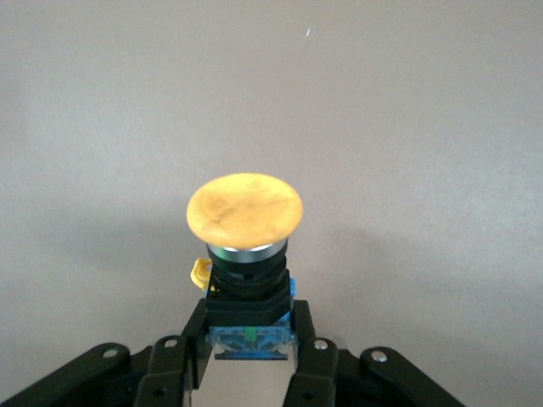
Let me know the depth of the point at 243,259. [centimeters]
10.8 centimeters

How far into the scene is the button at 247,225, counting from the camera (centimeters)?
9.9 centimeters

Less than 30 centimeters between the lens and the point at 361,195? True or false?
true

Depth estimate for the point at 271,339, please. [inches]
5.2 inches

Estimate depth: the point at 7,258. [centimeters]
24.9 centimeters

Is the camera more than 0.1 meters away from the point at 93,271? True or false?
true

